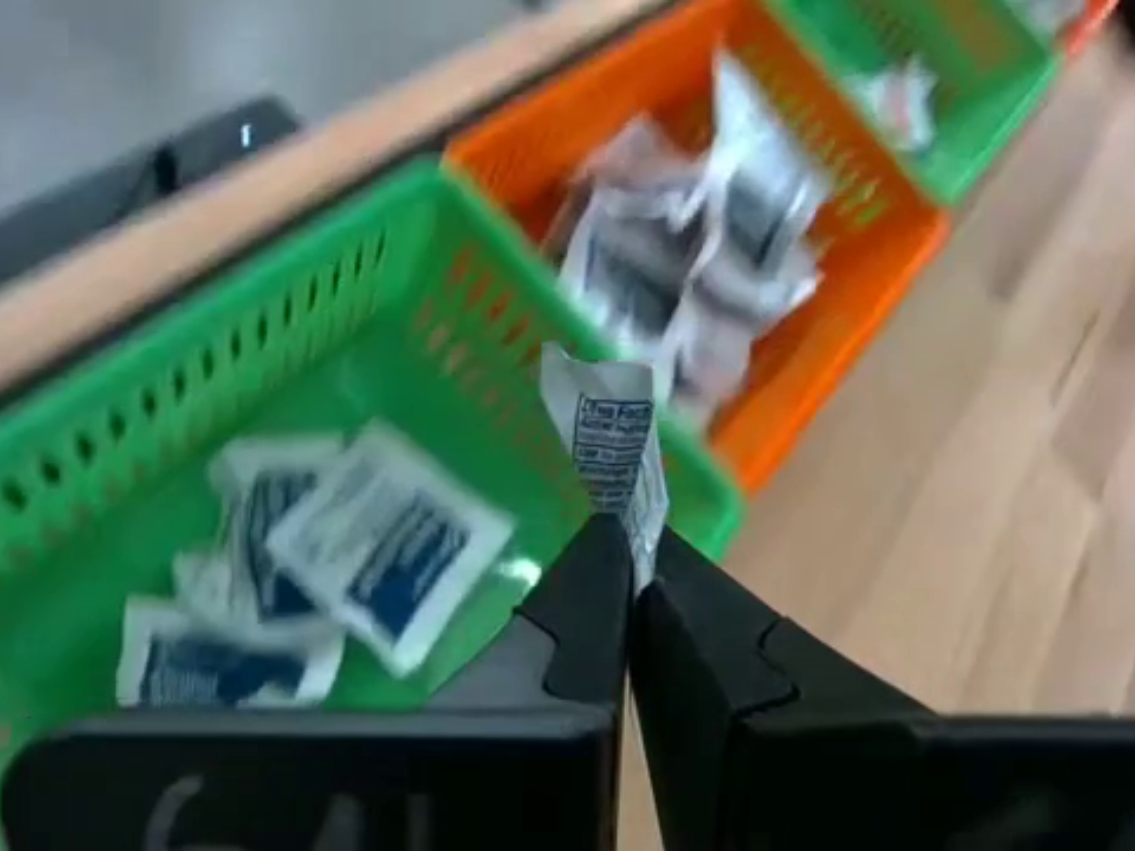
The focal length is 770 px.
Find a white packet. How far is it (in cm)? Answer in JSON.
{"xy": [388, 542], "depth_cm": 19.1}
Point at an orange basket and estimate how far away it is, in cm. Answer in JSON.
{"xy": [521, 152], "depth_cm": 20.9}
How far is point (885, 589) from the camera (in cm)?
27.4
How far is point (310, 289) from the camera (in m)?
0.17
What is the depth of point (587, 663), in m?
0.07
